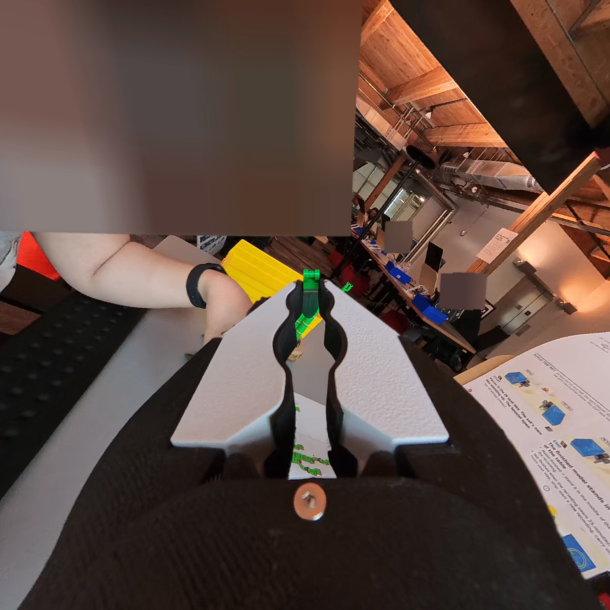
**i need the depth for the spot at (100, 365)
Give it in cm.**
Its depth is about 38.5 centimetres.

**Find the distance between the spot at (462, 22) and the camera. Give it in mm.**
Looks like 2242 millimetres.

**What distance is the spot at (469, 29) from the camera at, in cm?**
226.6 centimetres, roughly.

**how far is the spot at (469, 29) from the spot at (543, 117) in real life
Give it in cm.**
Looks like 109.1 centimetres.

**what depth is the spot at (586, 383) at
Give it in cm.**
It's roughly 41.2 centimetres from the lens.

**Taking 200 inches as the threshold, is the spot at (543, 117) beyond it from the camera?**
no

